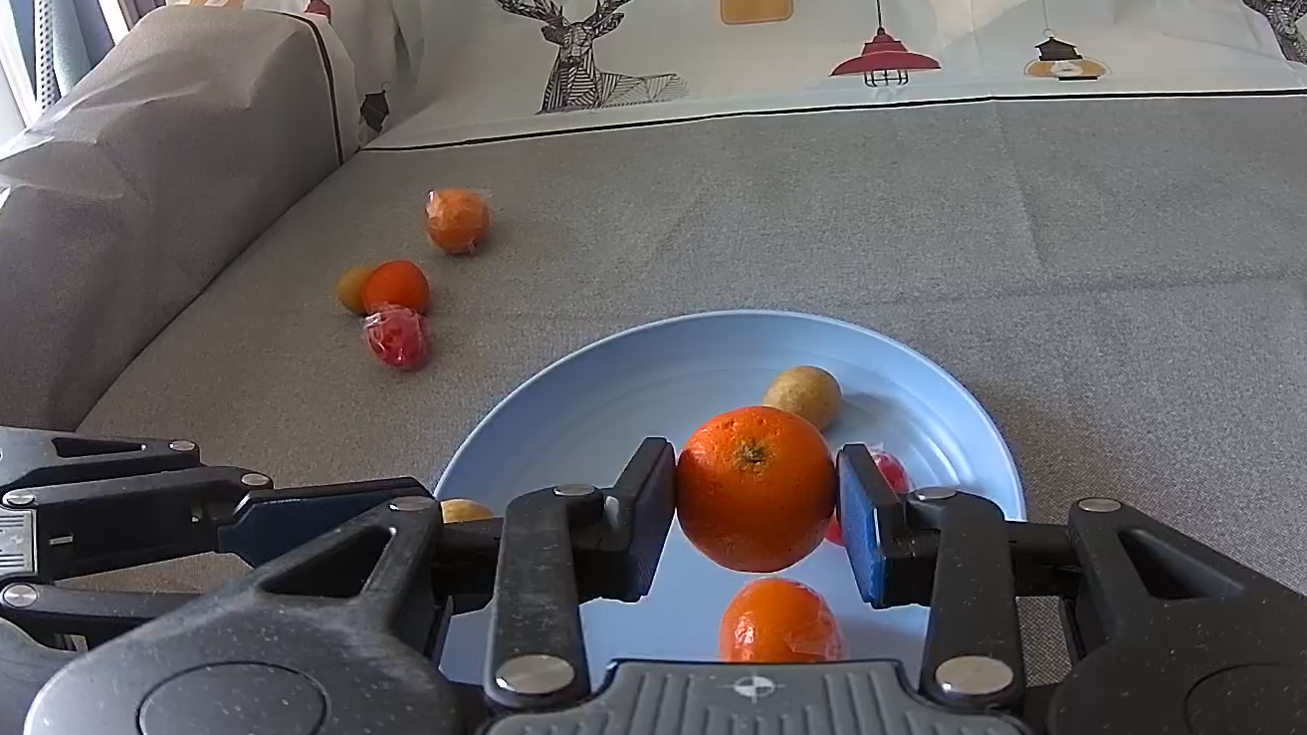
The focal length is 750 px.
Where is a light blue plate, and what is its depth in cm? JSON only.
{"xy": [572, 426], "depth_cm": 28.6}
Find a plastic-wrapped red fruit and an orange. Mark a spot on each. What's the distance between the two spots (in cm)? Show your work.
Plastic-wrapped red fruit: pixel (395, 332), depth ≈ 33.6 cm
Orange: pixel (755, 476), depth ≈ 13.2 cm
Gap in the image plane ≈ 17.6 cm
Depth gap = 33.6 − 13.2 = 20.4 cm
Total distance = √(gap in the image plane² + depth gap²) = √(17.6² + 20.4²) = 26.9 cm
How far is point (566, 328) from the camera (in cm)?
36.1
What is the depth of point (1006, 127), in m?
0.451
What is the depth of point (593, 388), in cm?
29.5
